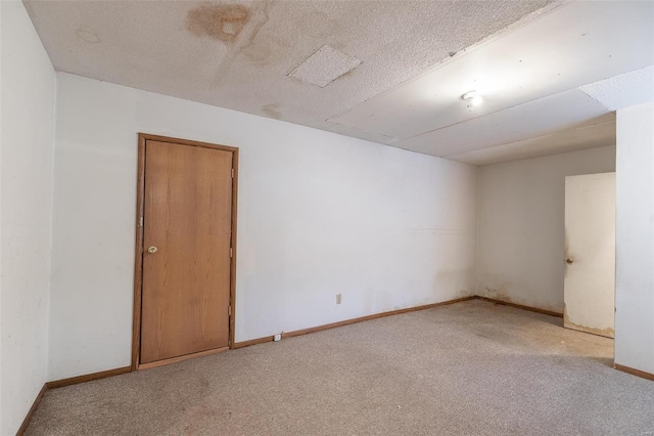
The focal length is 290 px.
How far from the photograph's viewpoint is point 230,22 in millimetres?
1698

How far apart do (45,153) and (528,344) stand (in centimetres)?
483

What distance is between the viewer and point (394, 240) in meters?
4.36

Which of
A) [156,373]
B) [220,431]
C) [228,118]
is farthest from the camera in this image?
[228,118]

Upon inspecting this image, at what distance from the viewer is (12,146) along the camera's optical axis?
1.55m

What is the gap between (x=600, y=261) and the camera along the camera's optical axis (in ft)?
12.2

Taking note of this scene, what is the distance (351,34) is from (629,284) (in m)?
3.32

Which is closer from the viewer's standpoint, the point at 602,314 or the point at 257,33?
the point at 257,33

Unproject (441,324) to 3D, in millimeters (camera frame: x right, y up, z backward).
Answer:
(1529, -1420, -3852)

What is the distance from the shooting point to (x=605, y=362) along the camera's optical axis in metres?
2.83

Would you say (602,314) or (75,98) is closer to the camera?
(75,98)

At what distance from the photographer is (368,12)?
1598 millimetres

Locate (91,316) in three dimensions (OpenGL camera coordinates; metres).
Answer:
(-1.92, -0.80, -2.36)

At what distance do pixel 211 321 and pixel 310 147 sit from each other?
2.21 metres

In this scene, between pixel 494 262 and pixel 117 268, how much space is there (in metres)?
5.58

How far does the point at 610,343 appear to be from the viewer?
3352 millimetres

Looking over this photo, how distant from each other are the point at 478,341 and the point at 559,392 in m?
1.03

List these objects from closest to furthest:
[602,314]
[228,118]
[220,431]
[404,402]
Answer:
[220,431] → [404,402] → [228,118] → [602,314]

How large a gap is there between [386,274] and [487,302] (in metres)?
2.30

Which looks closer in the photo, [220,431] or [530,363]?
[220,431]

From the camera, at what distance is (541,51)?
1.91m

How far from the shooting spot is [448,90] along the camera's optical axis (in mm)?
2506

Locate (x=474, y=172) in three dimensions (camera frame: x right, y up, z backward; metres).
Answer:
(2.80, 0.86, -5.50)
